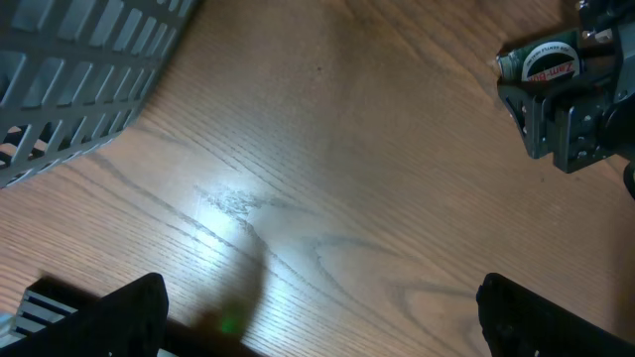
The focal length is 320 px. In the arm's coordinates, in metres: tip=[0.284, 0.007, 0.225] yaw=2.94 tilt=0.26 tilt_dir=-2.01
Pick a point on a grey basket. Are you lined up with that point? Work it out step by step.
Grey basket: at (86, 48)
Going straight down, the gripper lands at: (304, 164)
Gap right in the image ~ -0.111 m
Gap up in the image ~ 0.083 m
Image right, in the arm's axes = (cos(yaw), sin(yaw)) = (cos(2.94), sin(2.94)) = (-0.980, 0.200)
Image up, in the arm's axes = (-sin(yaw), cos(yaw)) = (-0.200, -0.980)
Move = gap right * image right + gap up * image up = -0.111 * (-0.980, 0.200) + 0.083 * (-0.200, -0.980) = (0.092, -0.104) m
Target = tip + move = (0.284, 0.007) + (0.092, -0.104) = (0.376, -0.097) m
Length of the move = sqrt(0.092**2 + (-0.104)**2) = 0.139 m
Lined up (within 0.02 m)? 0.139 >= 0.02, so no
